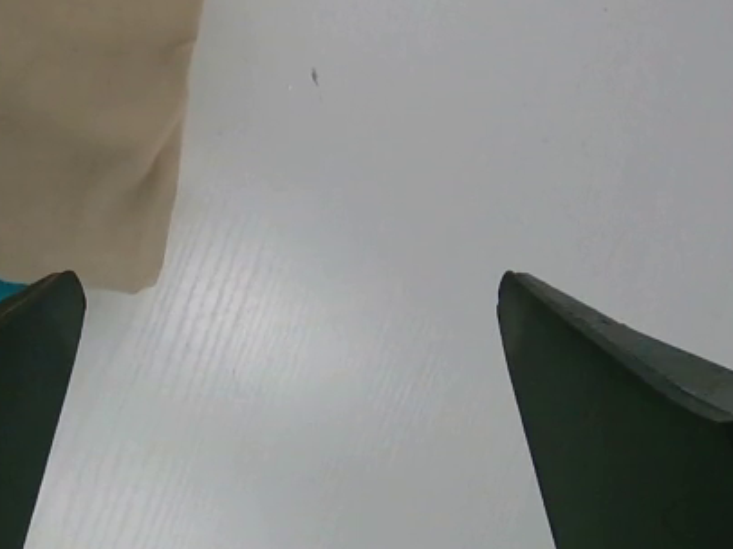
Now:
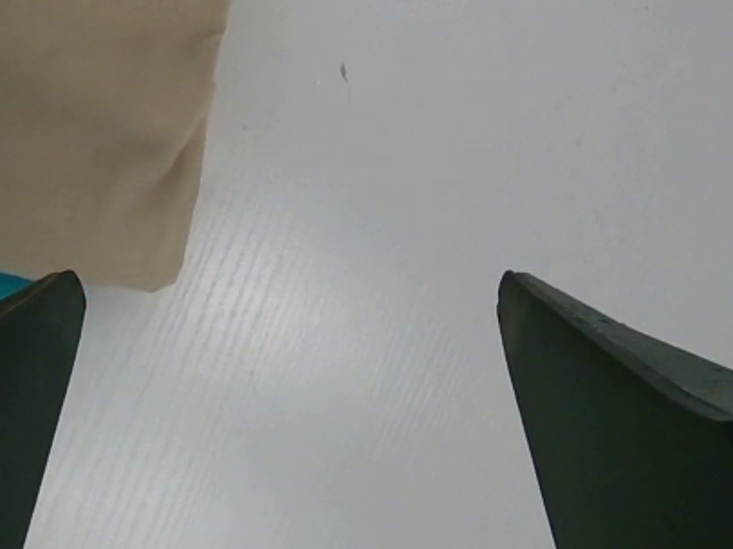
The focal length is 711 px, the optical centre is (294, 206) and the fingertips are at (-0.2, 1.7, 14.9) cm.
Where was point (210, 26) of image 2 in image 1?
[182, 33]
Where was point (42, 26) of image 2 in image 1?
[18, 36]
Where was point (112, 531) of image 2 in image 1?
[100, 533]
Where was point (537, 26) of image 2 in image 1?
[504, 29]
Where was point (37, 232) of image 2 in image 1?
[18, 236]
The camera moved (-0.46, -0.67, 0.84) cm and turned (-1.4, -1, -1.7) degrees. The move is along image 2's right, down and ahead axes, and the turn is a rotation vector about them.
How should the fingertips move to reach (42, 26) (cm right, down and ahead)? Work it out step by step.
Same point in image 1: (18, 36)
Lens distortion: small
With the camera's turn undone = (18, 36) rotated by (1.4, 1, 1.7) degrees = (36, 11)
Disparity in y = 11 − 26 = -15 px
Pixels from centre = 11 − 206 = -195 px
Depth = (focal length × move down − pixels from centre × move ahead) / disparity = (711 × (-0.67) − (-195) × 0.84) / (-15) = (-476.37 − (-163.8)) / (-15) = -312.57 / (-15) = 20.8 cm
Right of the camera = (x − centre x) × depth / focal length = (42 − 294) × 20.8 / 711 = -7.4 cm
Down from the camera = (y − centre y) × depth / focal length = (26 − 206) × 20.8 / 711 = -5.3 cm
Offset = (right, down, depth) − fingertips = (-7.4, -5.3, 20.8) − (-0.2, 1.7, 14.9) = (-7.2, -7.0, 5.9) cm
Is that point where the fingertips would close? no
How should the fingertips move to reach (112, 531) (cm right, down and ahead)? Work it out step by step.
Same point in image 1: (100, 533)
Lens distortion: small
With the camera's turn undone = (100, 533) rotated by (1.4, 1, 1.7) degrees = (106, 505)
Disparity in y = 505 − 531 = -26 px
Pixels from centre = 505 − 206 = 299 px
Depth = (focal length × move down − pixels from centre × move ahead) / disparity = (711 × (-0.67) − 299 × 0.84) / (-26) = (-476.37 − 251.16) / (-26) = -727.53 / (-26) = 28.0 cm
Right of the camera = (x − centre x) × depth / focal length = (112 − 294) × 28.0 / 711 = -7.2 cm
Down from the camera = (y − centre y) × depth / focal length = (531 − 206) × 28.0 / 711 = 12.8 cm
Offset = (right, down, depth) − fingertips = (-7.2, 12.8, 28.0) − (-0.2, 1.7, 14.9) = (-7.0, 11.1, 13.1) cm
Is that point where the fingertips would close? no
